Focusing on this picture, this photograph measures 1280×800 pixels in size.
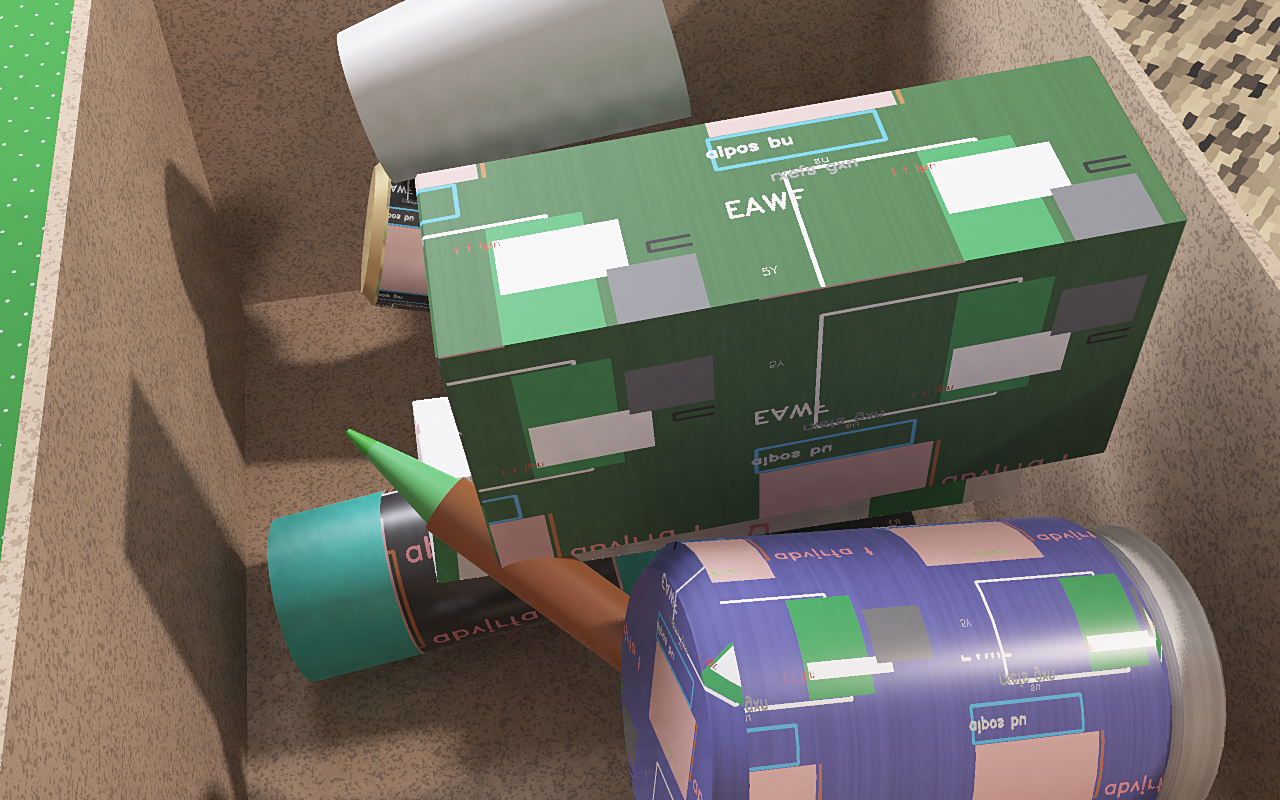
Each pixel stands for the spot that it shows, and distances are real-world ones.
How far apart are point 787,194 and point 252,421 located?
0.335 m

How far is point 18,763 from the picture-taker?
261 mm

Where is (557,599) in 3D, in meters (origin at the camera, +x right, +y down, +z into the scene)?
(-0.022, 0.054, 0.376)

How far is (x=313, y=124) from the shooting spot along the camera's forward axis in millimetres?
566

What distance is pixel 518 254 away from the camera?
32.0cm

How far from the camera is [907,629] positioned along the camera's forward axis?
0.301m

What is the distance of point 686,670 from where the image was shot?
0.302 meters

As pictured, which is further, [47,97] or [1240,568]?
[47,97]

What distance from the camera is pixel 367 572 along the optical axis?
466mm

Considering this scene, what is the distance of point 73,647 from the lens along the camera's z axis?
1.001ft

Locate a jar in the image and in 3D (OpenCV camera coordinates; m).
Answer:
[921, 667], at (0.061, 0.058, 0.297)

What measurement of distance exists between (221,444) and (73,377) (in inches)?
7.50

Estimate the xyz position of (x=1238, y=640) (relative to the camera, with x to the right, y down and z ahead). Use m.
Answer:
(0.163, 0.065, 0.375)

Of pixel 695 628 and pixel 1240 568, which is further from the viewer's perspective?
pixel 1240 568

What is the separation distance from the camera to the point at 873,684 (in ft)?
0.961

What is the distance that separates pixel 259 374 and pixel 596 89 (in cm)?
24.7

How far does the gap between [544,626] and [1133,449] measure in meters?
0.224

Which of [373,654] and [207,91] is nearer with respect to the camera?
[373,654]
